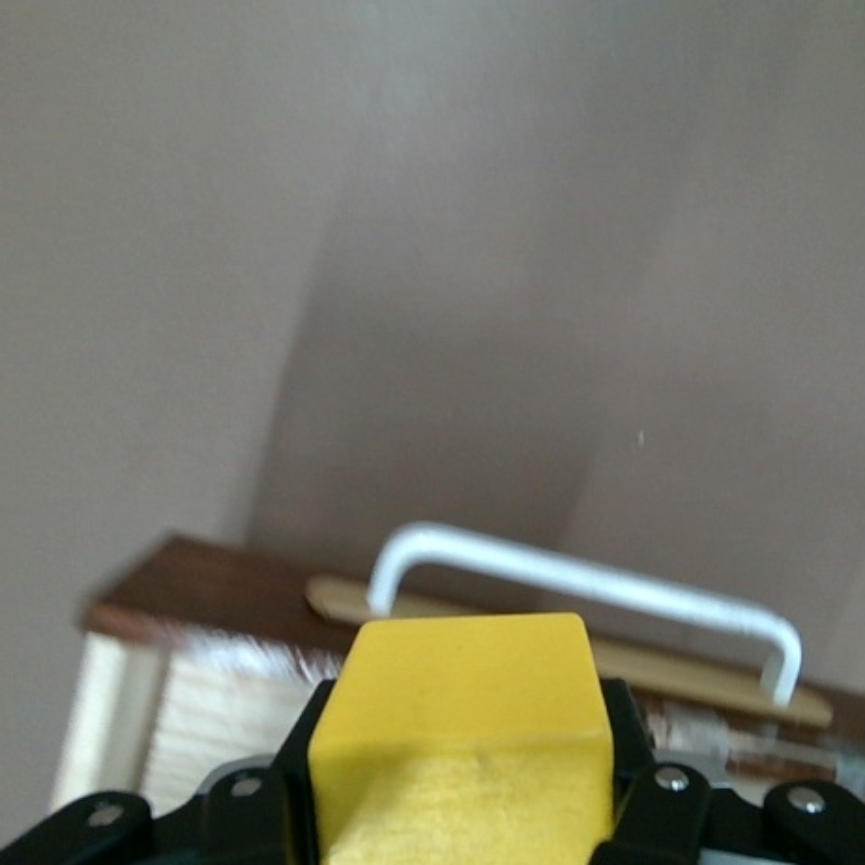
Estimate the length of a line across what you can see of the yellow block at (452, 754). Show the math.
Physical size ≈ 5.0 cm
Endpoints: (309, 754), (611, 754)
Apparent size = 611 − 309 = 302 px
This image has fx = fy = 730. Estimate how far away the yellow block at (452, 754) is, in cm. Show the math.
Distance from the camera = focal length × physical size / apparent size = 730 × 5.0 / 302 = 12.1 cm
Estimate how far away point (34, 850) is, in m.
0.10
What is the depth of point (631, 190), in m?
0.37
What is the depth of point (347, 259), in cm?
36.4
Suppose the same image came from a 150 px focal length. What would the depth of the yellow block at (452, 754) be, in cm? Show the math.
Distance from the camera = focal length × physical size / apparent size = 150 × 5.0 / 302 = 2.5 cm
